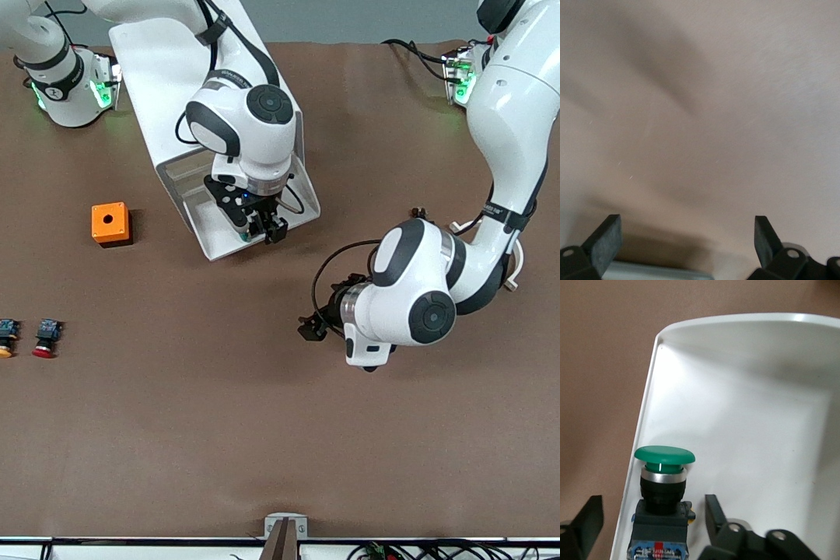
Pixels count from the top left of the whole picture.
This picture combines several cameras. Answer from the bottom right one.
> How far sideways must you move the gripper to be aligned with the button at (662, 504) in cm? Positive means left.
-0.7
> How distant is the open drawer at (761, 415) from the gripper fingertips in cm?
11.4
